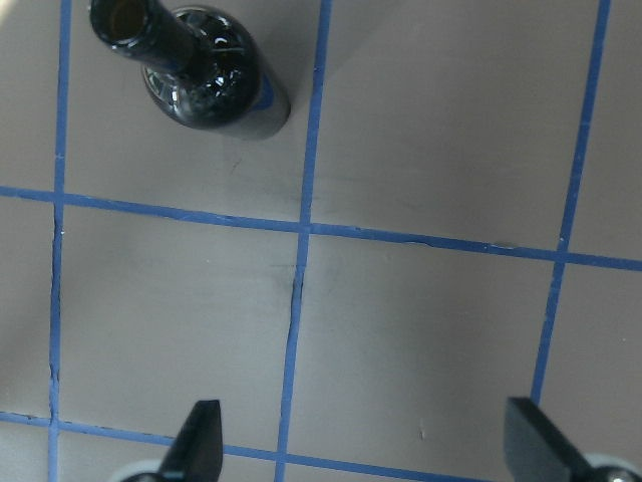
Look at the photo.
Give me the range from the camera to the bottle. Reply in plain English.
The distance from the camera to the bottle comes out to 25.6 centimetres.
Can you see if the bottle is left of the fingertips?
Yep
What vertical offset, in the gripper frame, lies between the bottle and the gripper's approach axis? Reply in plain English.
In the wrist view, the vertical jog that puts the tool tip in line with the bottle is 13.8 centimetres up.
